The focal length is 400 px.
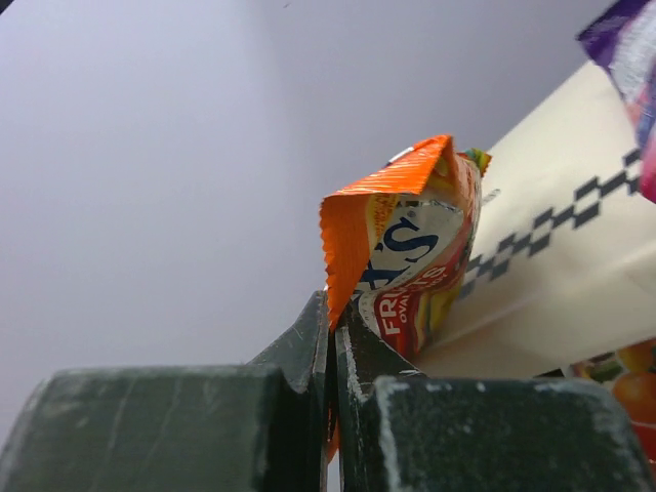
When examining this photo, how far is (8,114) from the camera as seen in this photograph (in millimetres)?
467

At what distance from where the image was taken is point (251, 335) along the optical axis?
46.0 centimetres

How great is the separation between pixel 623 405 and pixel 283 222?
0.346 m

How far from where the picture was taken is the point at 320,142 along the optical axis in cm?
46.2

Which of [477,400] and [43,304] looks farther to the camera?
[43,304]

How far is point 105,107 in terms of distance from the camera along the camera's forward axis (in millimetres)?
464

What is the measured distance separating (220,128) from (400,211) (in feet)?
1.305

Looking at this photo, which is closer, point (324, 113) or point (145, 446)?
point (145, 446)

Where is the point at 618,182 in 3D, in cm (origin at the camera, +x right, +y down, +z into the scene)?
(11.3, -2.8, 15.9)

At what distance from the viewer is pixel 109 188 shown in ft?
1.520

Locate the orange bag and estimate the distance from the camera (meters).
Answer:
(410, 246), 0.127 meters

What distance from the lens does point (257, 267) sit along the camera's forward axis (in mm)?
460

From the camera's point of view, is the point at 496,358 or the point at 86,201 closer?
the point at 496,358

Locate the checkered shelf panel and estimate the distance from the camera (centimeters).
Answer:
(554, 256), 16.4 centimeters

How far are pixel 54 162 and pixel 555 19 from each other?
609 millimetres

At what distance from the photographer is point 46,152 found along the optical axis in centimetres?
46.6

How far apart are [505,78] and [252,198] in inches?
12.80

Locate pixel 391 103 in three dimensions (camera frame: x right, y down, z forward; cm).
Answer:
(6.3, -17.2, 46.3)

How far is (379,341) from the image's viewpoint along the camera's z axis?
96mm
